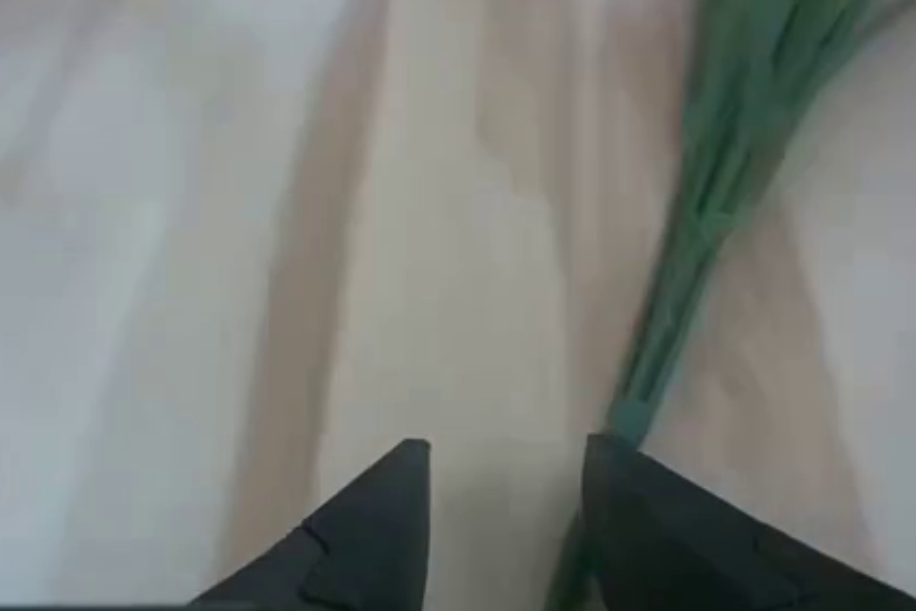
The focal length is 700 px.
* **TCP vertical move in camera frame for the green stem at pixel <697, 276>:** up
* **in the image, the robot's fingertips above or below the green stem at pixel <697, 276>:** below
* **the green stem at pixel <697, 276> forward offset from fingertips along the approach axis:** 3 cm
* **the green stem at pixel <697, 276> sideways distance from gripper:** 4 cm right
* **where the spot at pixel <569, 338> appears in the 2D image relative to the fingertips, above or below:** above
